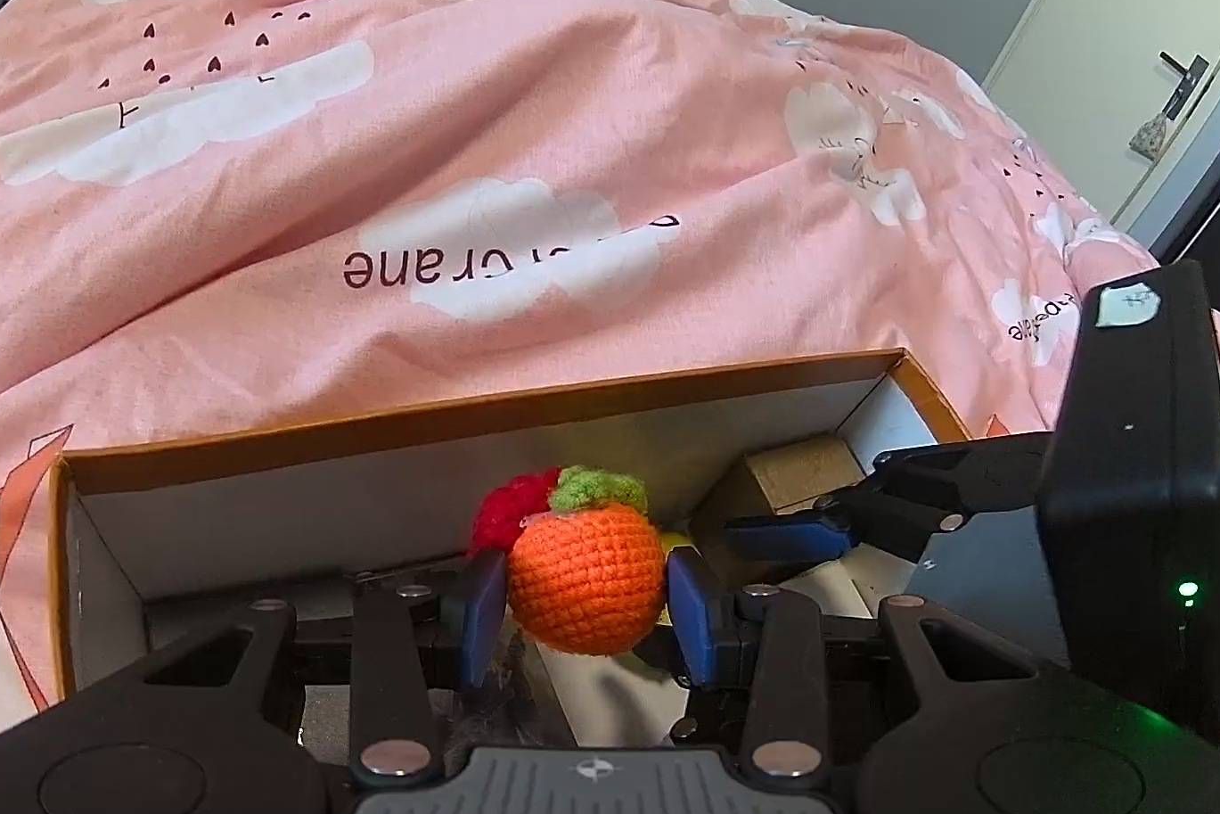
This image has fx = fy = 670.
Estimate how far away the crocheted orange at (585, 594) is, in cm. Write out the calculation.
Physical size ≈ 3.3 cm
Opposite edges: (585, 509), (585, 653)
Size in the image = 653 - 509 = 144 px
Distance from the camera = focal length · physical size / size in the image = 670 · 3.3 / 144 = 15.4 cm
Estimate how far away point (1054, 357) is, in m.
0.524
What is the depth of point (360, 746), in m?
0.062
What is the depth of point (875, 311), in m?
0.388
